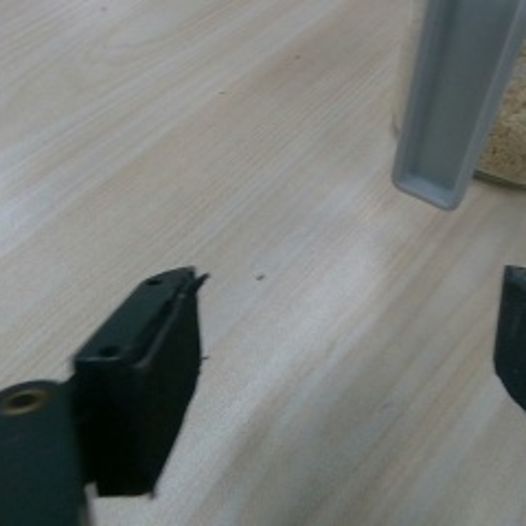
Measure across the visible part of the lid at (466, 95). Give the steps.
Physical size ≈ 2.2 cm
Opposite edges: (413, 75), (497, 107)
Size in the image = √((497 - 413)² + (107 - 75)²) = 90 px
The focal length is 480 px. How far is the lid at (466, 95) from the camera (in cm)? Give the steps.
Distance from the camera = focal length · physical size / size in the image = 480 · 2.2 / 90 = 11.7 cm
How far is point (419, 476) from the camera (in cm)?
12.4
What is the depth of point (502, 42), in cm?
10.4
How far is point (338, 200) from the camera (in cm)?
17.4
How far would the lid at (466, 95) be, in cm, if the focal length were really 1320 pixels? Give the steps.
Distance from the camera = focal length · physical size / size in the image = 1320 · 2.2 / 90 = 32.3 cm
